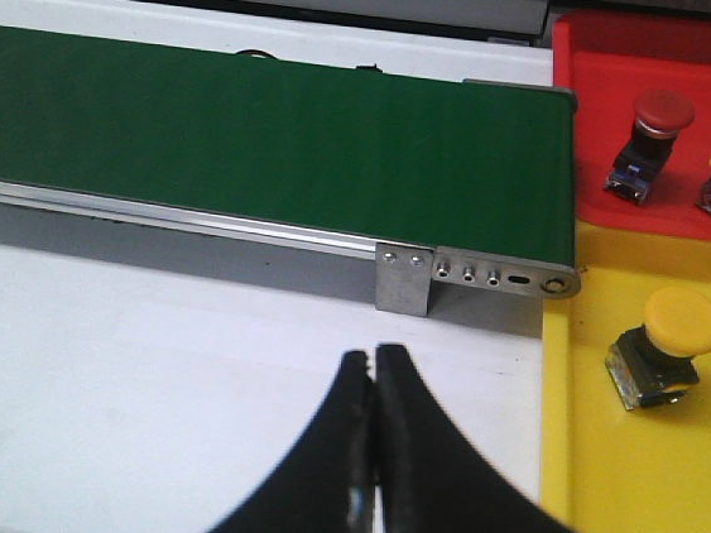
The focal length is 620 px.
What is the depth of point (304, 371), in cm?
37.6
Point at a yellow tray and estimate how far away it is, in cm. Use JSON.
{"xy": [682, 471], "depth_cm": 33.2}
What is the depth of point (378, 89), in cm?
43.3
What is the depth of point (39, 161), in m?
0.391
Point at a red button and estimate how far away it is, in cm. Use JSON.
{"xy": [663, 109], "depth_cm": 40.3}
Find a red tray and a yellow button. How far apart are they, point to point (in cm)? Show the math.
Red tray: at (613, 54), depth ≈ 56.6 cm
Yellow button: at (682, 322), depth ≈ 30.4 cm
Gap in the image plane ≈ 21.3 cm
Depth gap = 56.6 - 30.4 = 26.2 cm
Distance = √(gap in the image plane² + depth gap²) = √(21.3² + 26.2²) = 33.8 cm
